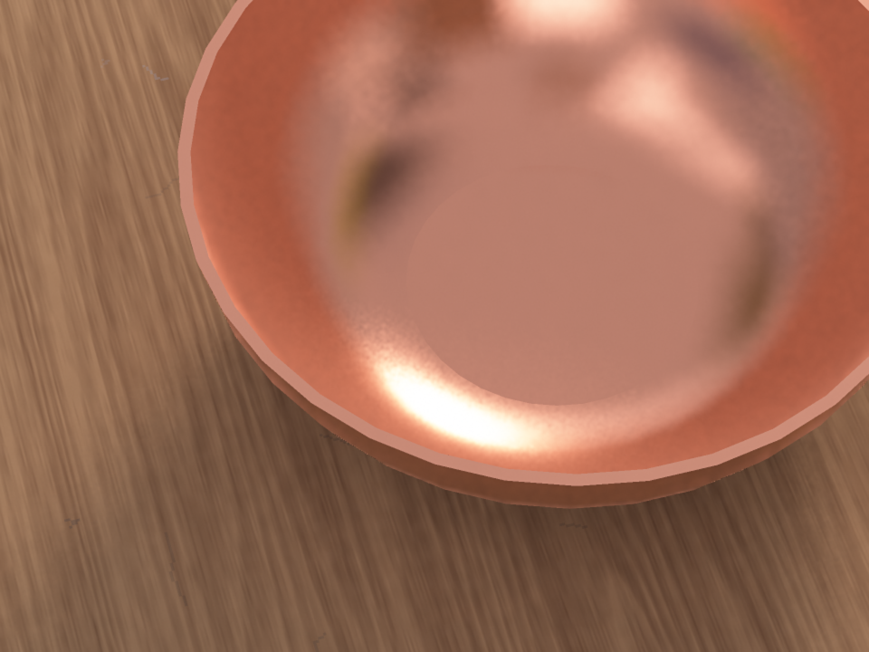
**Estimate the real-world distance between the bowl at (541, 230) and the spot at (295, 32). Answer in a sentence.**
A straight line from the bowl at (541, 230) to the spot at (295, 32) would be 7.9cm long.

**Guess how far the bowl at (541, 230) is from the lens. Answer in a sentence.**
In camera coordinates, the bowl at (541, 230) has a depth of 74.7cm.

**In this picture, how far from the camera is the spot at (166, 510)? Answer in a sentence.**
As far as I can tell, the spot at (166, 510) is 70.5cm from the camera.

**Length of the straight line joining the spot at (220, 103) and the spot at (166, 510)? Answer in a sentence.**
A straight line from the spot at (220, 103) to the spot at (166, 510) would be 9.8cm long.

